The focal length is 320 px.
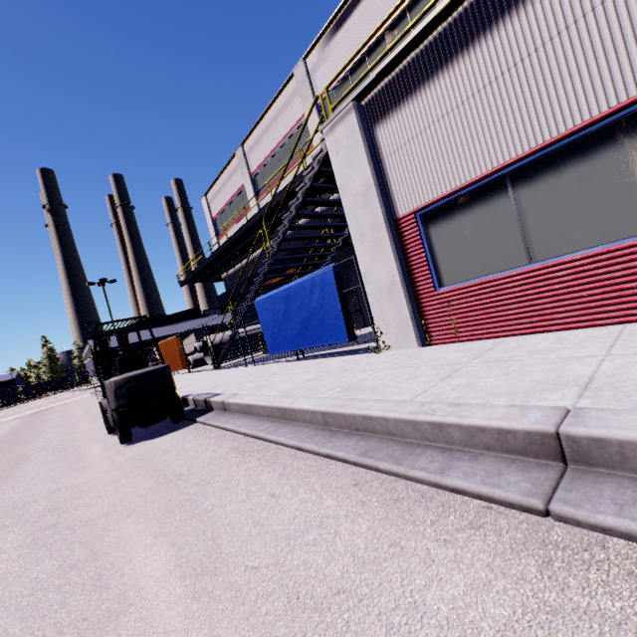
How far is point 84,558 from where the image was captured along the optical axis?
7.61 feet

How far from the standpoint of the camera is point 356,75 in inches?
609

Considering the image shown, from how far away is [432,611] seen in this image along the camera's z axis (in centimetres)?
127

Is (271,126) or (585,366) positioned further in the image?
(271,126)

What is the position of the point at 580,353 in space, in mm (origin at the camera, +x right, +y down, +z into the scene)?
(2502, 337, 3039)

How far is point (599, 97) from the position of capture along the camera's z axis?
12.5ft

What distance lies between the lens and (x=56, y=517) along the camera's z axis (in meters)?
3.22

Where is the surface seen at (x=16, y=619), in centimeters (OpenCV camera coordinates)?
(-177, 177, 187)

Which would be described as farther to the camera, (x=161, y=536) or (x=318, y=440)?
(x=318, y=440)

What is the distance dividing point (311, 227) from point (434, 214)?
4859mm

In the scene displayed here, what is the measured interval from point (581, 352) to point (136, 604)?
13.0ft

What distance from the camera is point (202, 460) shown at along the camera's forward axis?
3.72 meters

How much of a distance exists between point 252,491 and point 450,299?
460 cm

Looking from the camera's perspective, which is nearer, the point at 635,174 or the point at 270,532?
the point at 270,532

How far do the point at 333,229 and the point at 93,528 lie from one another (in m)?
10.5

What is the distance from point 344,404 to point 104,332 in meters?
5.87

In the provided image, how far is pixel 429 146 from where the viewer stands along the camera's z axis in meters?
5.45

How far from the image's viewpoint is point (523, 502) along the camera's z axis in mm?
1643

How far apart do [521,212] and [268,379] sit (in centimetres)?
542

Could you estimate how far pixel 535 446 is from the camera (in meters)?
1.91

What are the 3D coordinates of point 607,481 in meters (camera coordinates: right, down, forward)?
(1.46, 0.82, 1.61)

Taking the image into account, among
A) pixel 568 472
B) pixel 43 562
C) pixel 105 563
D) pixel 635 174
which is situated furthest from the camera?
pixel 635 174

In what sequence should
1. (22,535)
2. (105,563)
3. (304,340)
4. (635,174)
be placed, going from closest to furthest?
(105,563)
(22,535)
(635,174)
(304,340)
